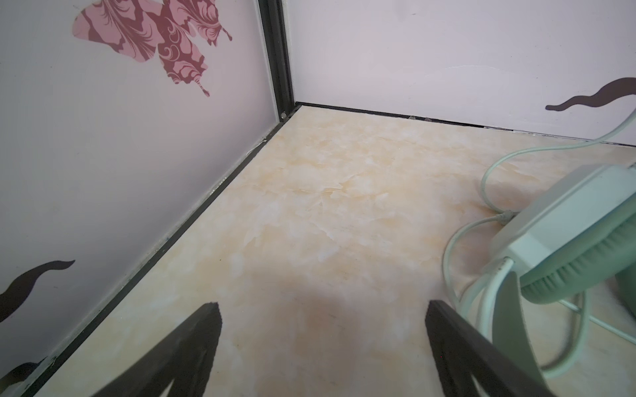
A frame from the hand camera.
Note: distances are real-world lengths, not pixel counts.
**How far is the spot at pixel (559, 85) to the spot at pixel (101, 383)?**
About 60.4 cm, straight-line.

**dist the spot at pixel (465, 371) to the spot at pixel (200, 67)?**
I get 37.2 cm.

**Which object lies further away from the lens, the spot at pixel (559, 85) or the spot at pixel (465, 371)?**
The spot at pixel (559, 85) is further away.

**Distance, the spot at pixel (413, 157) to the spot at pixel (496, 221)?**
Roughly 12.5 cm in a straight line.

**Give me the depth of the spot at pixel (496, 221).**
About 23.7 cm from the camera.

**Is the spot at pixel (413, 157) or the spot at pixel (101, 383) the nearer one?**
The spot at pixel (101, 383) is nearer.

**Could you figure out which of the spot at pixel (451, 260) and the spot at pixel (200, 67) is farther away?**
The spot at pixel (200, 67) is further away.

